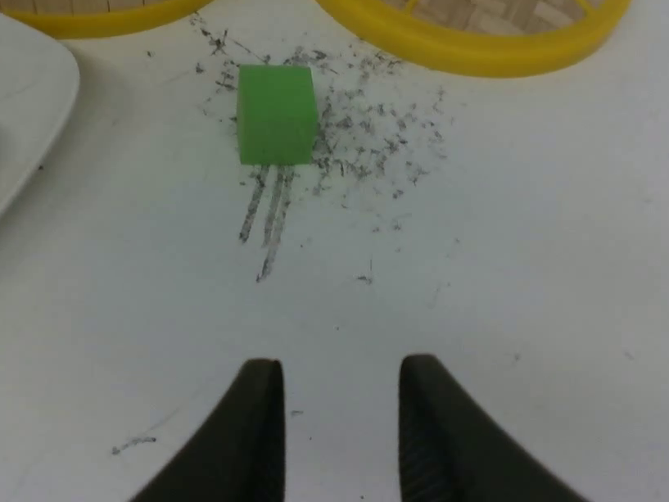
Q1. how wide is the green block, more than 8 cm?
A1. No

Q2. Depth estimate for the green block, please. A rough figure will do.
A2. 34 cm

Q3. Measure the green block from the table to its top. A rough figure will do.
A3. 3 cm

